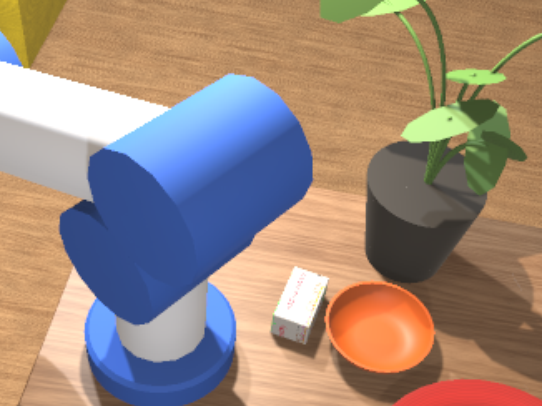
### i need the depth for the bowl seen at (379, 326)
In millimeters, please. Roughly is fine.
762 millimetres

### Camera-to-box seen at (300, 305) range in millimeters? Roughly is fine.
740 millimetres

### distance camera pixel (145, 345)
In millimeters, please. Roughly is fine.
664 millimetres

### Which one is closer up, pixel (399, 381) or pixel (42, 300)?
Pixel (399, 381)

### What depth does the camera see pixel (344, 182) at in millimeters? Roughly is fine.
2052 millimetres

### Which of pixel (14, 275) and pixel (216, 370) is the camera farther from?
Pixel (14, 275)

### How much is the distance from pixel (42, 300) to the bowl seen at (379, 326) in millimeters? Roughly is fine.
1127 millimetres

